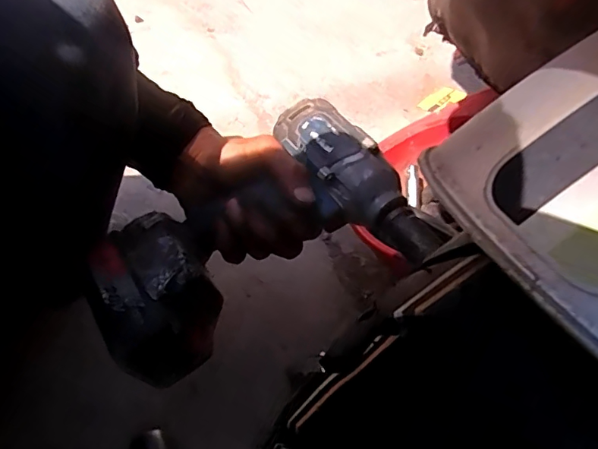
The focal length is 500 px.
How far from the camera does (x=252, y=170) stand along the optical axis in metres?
0.380

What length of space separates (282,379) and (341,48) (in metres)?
0.769

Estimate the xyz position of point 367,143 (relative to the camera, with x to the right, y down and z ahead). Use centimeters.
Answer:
(5.1, -6.0, 37.7)

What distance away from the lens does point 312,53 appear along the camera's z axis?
1046 mm

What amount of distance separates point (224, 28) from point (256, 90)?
288mm

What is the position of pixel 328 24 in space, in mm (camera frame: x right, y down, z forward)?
(68, -460, 1158)

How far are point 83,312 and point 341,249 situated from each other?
12.71 inches

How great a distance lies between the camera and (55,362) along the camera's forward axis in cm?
50.4

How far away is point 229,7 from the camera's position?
1186 mm

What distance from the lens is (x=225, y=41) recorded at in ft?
3.585

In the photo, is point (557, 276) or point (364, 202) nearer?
point (557, 276)

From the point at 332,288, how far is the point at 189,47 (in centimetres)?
71.4

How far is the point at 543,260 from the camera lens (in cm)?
10.1

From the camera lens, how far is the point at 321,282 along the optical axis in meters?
0.623

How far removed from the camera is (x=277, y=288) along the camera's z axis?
0.617 metres

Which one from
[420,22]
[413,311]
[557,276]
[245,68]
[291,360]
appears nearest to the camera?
[557,276]

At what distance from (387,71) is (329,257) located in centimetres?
49.6

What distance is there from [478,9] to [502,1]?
0.095 ft

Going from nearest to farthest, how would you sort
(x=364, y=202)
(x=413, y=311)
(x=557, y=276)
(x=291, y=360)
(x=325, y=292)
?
(x=557, y=276) < (x=413, y=311) < (x=364, y=202) < (x=291, y=360) < (x=325, y=292)

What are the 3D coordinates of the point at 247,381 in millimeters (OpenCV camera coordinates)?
(-54, 166, 521)

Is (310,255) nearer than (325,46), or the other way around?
(310,255)

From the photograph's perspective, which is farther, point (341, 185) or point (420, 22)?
point (420, 22)

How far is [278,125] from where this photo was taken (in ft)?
1.355
